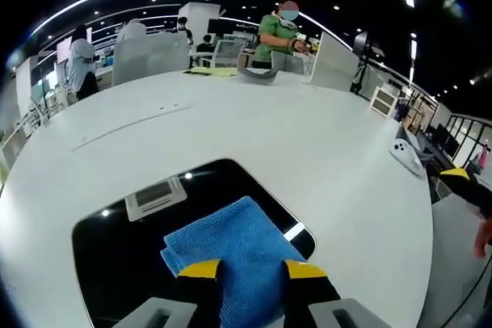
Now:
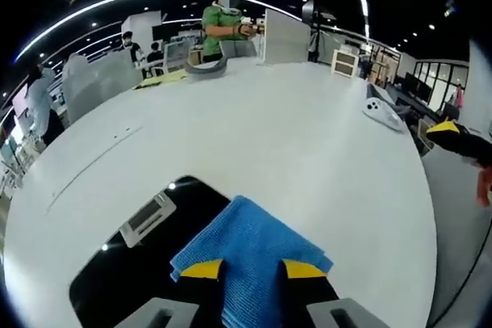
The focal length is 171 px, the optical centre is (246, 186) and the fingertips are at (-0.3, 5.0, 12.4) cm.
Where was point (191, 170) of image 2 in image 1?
[229, 156]
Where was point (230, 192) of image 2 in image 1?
[263, 185]
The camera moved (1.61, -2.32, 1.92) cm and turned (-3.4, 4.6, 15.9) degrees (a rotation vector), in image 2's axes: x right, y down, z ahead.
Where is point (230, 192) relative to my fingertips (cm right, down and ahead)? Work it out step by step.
Same point in image 1: (263, 185)
Lens distortion: small
Corrected for the turn = (263, 185) rotated by (3.4, -4.6, -15.9) degrees = (247, 172)
Parallax in y = 172 - 192 = -20 px
Pixels from centre = 172 - 186 = -14 px
Depth = (focal length * move down - pixels from centre * move ahead) / parallax = (171 * (-2.32) - (-14) * 1.92) / (-20) = (-396.72 - (-26.88)) / (-20) = -369.84 / (-20) = 18.5 cm
Right of the camera = (x - centre x) * depth / focal length = (230 - 246) * 18.5 / 171 = -1.7 cm
Down from the camera = (y - centre y) * depth / focal length = (192 - 186) * 18.5 / 171 = 0.6 cm
From the fingertips = (right, down, depth) - fingertips = (-1.7, 0.6, 18.5) - (-0.3, 5.0, 12.4) = (-1.4, -4.4, 6.1) cm
If I closed now, would that point be between the fingertips? no
